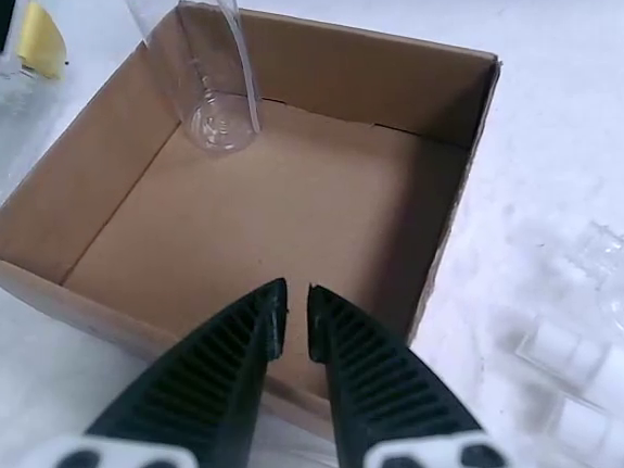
[request] Of the spot at pixel <240, 288> and the spot at pixel <516, 106>, which is a longer way from the camera?
[reply] spot at pixel <516, 106>
[request] closest to cam between the spot at pixel <225, 286> and the spot at pixel <542, 7>?
[reply] spot at pixel <225, 286>
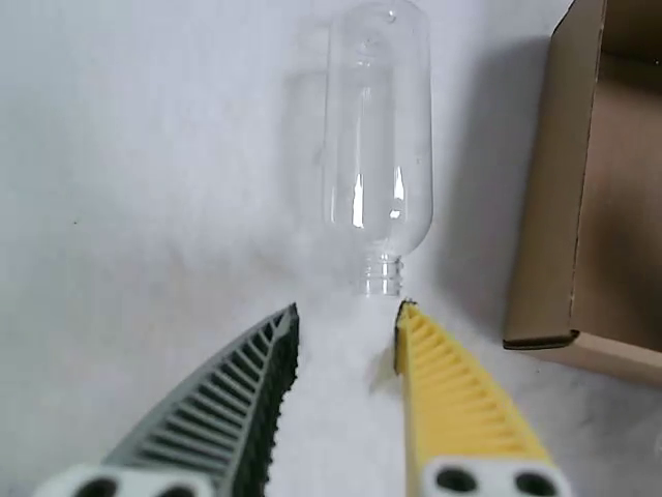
[request] Of the spot at pixel <353, 477> and the spot at pixel <451, 149>, which is a longer way from the camera?
[reply] spot at pixel <451, 149>
